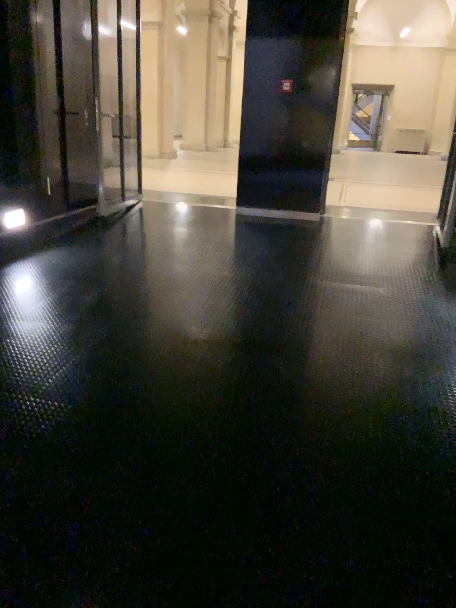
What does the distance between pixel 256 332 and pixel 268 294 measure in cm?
65

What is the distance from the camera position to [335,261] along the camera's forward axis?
467 centimetres

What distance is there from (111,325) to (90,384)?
692 mm

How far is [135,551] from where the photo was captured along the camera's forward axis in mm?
1705

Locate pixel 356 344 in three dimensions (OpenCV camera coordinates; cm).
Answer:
(80, 29, 315)

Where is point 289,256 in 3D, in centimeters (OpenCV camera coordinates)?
(58, -38, 470)

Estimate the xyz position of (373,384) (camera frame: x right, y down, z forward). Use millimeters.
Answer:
(789, 473, 2734)

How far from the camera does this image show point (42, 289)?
151 inches

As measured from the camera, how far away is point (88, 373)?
2.73 metres

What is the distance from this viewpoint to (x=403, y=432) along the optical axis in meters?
2.35

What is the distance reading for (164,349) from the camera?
3.02 metres

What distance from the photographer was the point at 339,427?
7.77 ft

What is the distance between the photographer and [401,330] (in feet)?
11.1

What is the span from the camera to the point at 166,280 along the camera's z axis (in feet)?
13.3

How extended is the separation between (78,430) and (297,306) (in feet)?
6.17
